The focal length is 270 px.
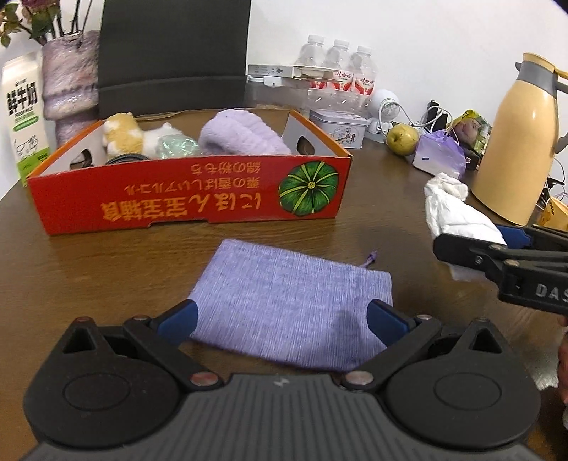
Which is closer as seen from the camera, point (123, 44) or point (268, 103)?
point (123, 44)

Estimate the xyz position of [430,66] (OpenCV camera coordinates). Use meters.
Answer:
(0.412, -0.477, 0.543)

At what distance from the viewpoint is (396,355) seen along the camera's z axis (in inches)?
2.72

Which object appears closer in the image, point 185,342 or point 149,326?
point 149,326

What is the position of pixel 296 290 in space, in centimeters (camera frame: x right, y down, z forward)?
(1.0, 3.8, 18.4)

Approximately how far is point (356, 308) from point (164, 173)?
182mm

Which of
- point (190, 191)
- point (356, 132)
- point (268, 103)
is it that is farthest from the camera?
point (356, 132)

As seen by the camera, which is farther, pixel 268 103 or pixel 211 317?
pixel 268 103

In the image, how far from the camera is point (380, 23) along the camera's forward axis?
44.8 cm

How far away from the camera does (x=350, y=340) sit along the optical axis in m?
0.16

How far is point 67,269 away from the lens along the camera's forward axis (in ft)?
0.57

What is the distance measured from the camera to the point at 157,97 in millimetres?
348

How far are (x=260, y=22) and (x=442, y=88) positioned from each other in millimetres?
553

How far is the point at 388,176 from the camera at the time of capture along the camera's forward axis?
397 millimetres

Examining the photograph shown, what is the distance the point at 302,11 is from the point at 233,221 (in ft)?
1.61

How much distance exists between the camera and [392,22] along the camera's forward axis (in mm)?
448

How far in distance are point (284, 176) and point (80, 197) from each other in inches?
7.50

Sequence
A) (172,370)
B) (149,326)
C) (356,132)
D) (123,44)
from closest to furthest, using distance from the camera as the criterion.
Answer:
(172,370), (149,326), (123,44), (356,132)

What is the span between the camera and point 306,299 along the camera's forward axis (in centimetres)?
17.9

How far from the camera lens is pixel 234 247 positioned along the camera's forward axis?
8.37 inches

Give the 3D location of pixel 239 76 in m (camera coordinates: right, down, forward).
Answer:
(-0.070, -0.258, 0.367)

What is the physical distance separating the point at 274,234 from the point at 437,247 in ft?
0.46

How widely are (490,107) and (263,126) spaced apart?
0.98 m
